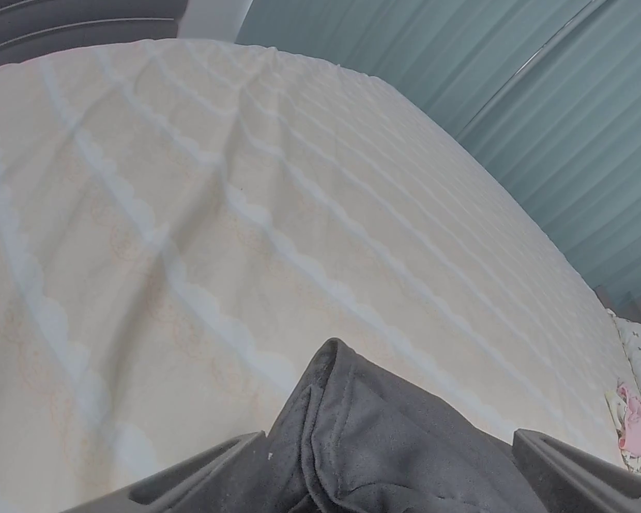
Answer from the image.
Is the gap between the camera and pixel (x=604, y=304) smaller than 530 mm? No
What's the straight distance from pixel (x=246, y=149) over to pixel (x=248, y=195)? Straight line: 70 mm.
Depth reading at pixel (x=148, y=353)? Depth: 121 mm.
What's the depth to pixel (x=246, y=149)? Roughly 266 mm from the viewpoint.
